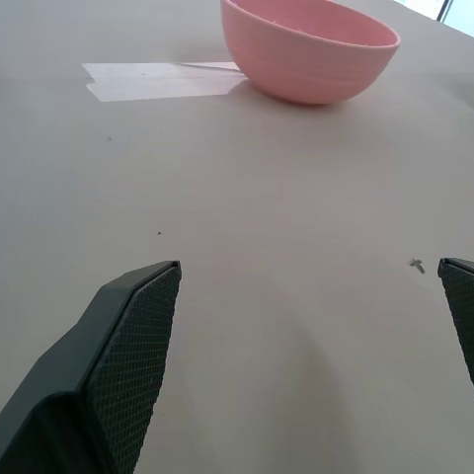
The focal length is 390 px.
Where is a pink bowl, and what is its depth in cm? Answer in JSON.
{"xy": [309, 47], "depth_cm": 24.7}
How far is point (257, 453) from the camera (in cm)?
10.6
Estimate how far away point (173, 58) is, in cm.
32.7
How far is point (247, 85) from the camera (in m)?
0.316
